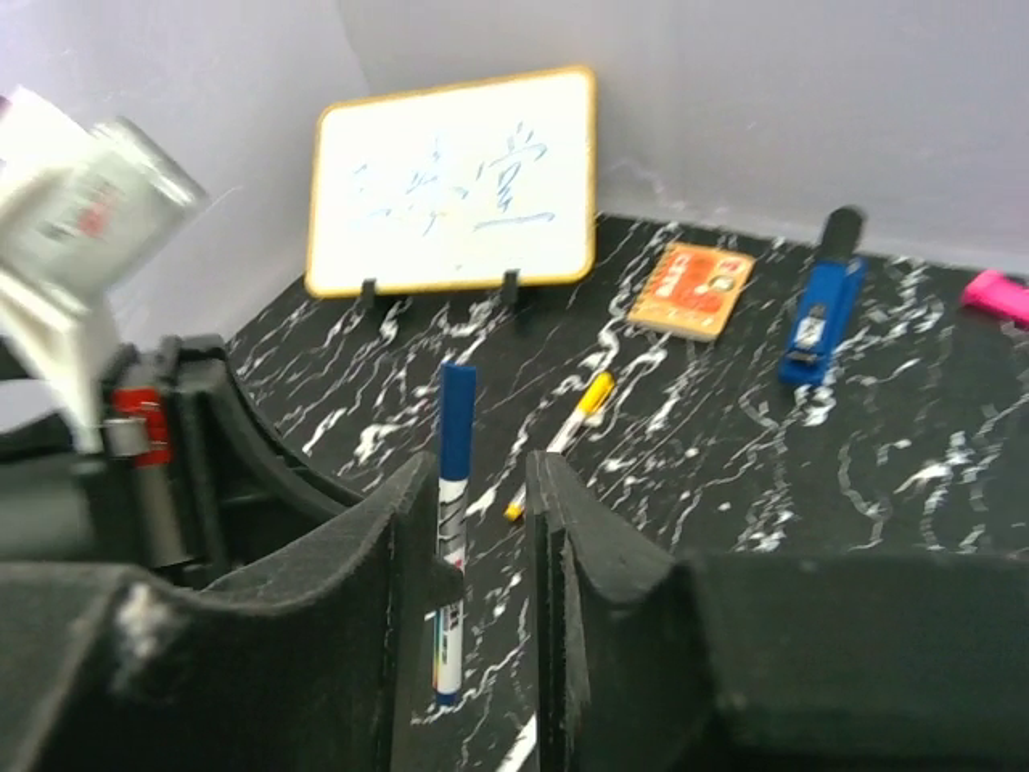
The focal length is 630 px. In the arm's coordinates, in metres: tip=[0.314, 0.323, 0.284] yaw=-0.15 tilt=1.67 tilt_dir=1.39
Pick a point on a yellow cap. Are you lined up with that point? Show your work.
Yellow cap: pixel (598, 393)
Spot straight below the gripper: (623, 767)
Offset right in the picture ≈ 0.019 m (measured in the arm's xy plane; from this camera angle, the point appears left of the landing spot)
Offset up in the picture ≈ 0.257 m
Picture right, in the arm's axes = (cos(yaw), sin(yaw)) = (cos(-0.15), sin(-0.15)) = (0.989, -0.149)
Picture up, in the arm's axes = (-sin(yaw), cos(yaw)) = (0.149, 0.989)
Move = offset right * picture right + offset up * picture up = 0.019 * (0.989, -0.149) + 0.257 * (0.149, 0.989) = (0.057, 0.251) m
Target = tip + move = (0.314, 0.323) + (0.057, 0.251) = (0.371, 0.574) m
Distance to move = sqrt(0.057^2 + 0.251^2) = 0.257 m
Lined up (within 0.02 m)? 0.257 >= 0.02, so no
